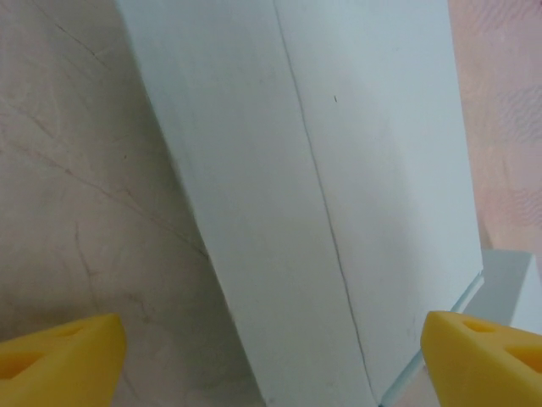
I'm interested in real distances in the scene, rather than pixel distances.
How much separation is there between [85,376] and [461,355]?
0.09 m

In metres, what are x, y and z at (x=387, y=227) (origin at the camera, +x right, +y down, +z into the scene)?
(0.043, 0.008, 0.120)

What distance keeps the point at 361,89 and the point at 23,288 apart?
0.12 meters

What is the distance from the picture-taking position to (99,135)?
10.0 cm

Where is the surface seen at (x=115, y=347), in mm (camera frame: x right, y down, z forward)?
(-41, 38, 89)

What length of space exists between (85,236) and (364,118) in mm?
95

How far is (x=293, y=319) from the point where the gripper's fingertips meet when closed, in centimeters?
0.7

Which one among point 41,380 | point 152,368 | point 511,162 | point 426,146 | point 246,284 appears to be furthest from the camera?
point 511,162

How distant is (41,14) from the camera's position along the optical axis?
9.0 centimetres

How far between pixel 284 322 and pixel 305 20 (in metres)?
0.09

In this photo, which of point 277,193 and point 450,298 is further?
point 450,298

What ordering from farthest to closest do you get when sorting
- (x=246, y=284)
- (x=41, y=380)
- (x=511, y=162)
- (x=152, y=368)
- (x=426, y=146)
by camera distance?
(x=511, y=162), (x=426, y=146), (x=152, y=368), (x=246, y=284), (x=41, y=380)

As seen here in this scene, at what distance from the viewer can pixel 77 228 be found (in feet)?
0.32

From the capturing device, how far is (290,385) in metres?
0.09

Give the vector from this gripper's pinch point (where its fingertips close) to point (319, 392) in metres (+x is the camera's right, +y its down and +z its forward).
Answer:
(0.015, 0.023, 0.009)

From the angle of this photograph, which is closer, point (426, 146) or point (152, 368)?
point (152, 368)

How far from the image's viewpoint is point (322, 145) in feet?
0.32

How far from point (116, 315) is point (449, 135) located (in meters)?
0.15

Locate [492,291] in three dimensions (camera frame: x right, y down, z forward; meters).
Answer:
(0.155, 0.059, 0.227)

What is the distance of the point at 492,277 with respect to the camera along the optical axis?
0.23m

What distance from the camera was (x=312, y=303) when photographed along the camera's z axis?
9.9 cm

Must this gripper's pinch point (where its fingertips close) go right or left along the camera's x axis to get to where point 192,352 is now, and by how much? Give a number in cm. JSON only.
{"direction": "left", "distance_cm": 2.8}

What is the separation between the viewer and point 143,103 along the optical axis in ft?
0.35

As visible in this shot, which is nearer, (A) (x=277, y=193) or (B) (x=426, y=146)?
(A) (x=277, y=193)

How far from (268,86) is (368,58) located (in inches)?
1.78

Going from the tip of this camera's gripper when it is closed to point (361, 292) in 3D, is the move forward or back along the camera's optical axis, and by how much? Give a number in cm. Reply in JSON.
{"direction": "forward", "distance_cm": 2.0}

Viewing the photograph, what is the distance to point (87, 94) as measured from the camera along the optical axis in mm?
98
